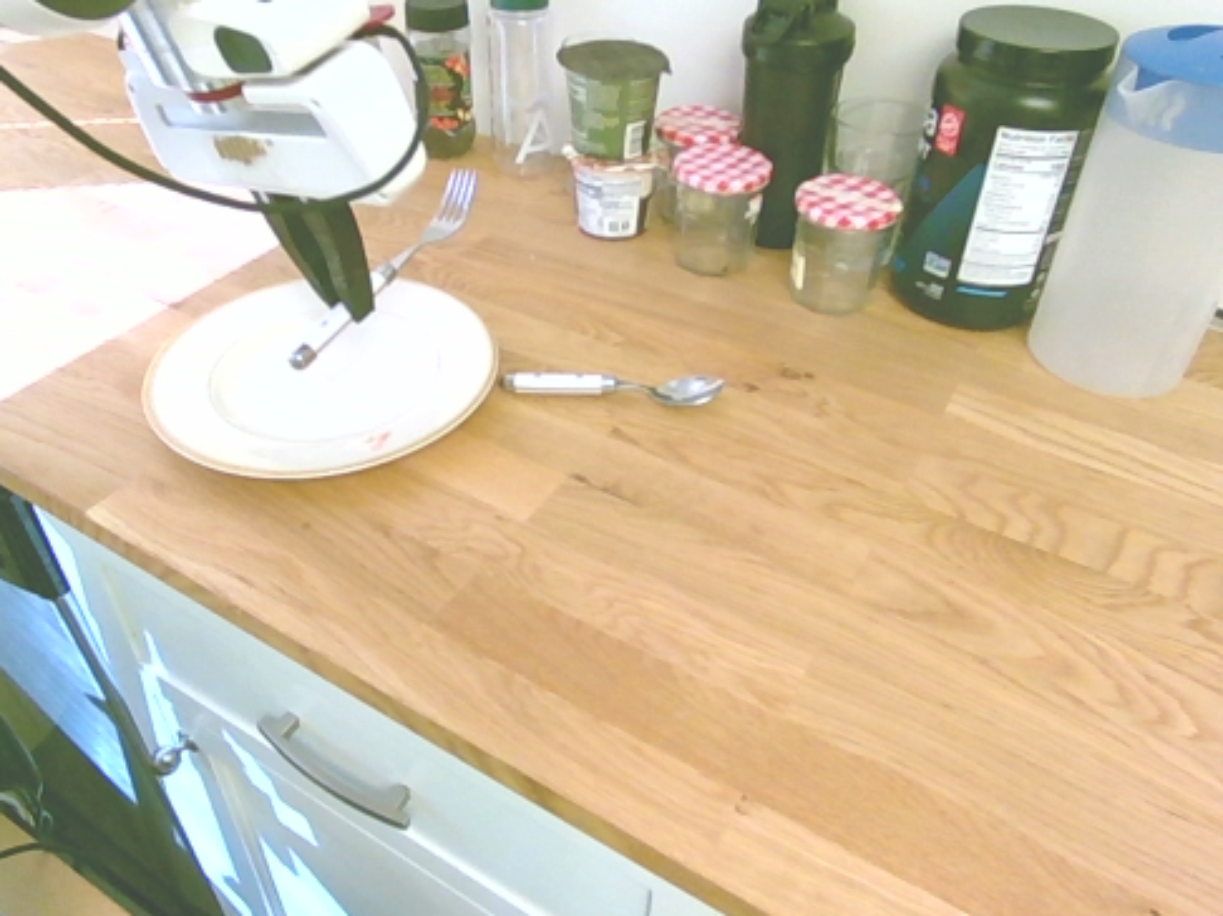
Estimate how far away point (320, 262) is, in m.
0.616
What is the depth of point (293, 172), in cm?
54.2
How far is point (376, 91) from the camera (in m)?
0.492
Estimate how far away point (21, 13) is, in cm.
39.8
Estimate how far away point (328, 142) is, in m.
0.508
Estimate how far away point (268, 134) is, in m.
0.532
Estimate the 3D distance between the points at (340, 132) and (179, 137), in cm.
15.0
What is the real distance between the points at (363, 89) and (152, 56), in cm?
11.0
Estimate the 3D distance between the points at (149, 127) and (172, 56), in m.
0.115
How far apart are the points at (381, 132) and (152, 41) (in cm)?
11.9
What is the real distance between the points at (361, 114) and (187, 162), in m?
0.167
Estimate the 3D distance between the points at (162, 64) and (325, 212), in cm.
11.4
